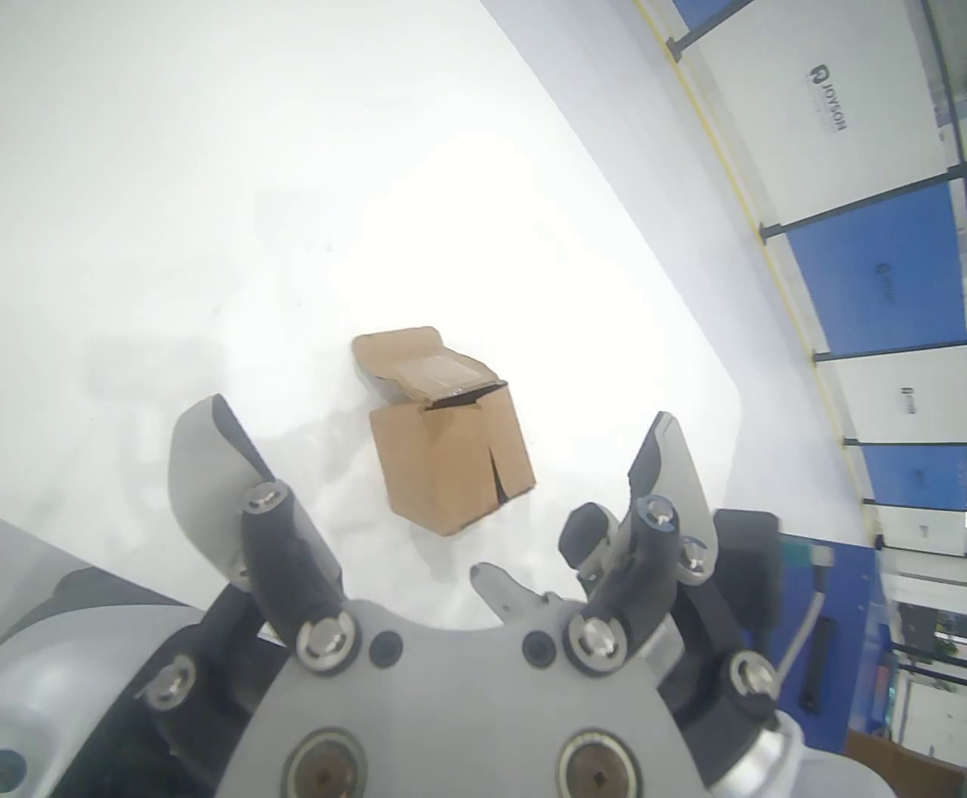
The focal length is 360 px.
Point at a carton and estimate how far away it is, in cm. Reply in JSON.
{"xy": [449, 460], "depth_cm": 22.1}
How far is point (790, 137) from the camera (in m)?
2.064
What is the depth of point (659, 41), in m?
2.038
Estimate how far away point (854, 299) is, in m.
2.473
